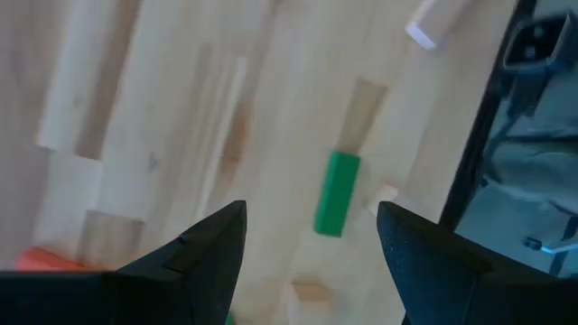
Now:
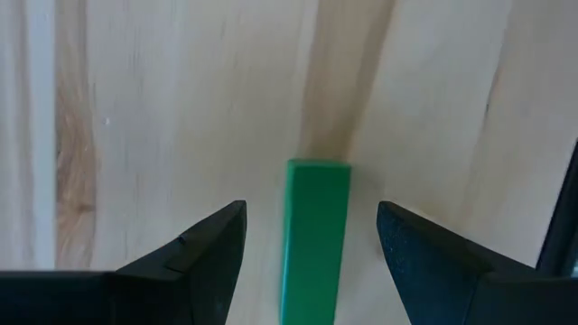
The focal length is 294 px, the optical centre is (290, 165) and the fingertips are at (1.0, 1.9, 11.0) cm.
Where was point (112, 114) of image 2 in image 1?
[260, 112]
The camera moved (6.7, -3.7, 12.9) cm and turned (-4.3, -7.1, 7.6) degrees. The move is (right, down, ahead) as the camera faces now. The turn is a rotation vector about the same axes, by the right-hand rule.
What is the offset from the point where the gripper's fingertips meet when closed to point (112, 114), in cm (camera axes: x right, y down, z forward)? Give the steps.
Match in image 1: (260, 112)
Lens distortion: small
With the camera's turn undone = (260, 112) rotated by (4.3, 7.1, -7.6) degrees = (288, 91)
Parallax in x = 288 - 112 = 176 px
Pixels from centre = 288 - 290 = -2 px
Depth = (focal length * move right - pixels from centre * move ahead) / parallax = (294 * 6.7 - (-2) * 12.9) / 176 = (1969.8 - (-25.8)) / 176 = 1995.6 / 176 = 11.3 cm
Right of the camera = (x - centre x) * depth / focal length = (112 - 290) * 11.3 / 294 = -6.8 cm
Down from the camera = (y - centre y) * depth / focal length = (114 - 165) * 11.3 / 294 = -2.0 cm
Offset = (right, down, depth) - fingertips = (-6.8, -2.0, 11.3) - (1.0, 1.9, 11.0) = (-7.8, -3.9, 0.3) cm
Between the fingers? no
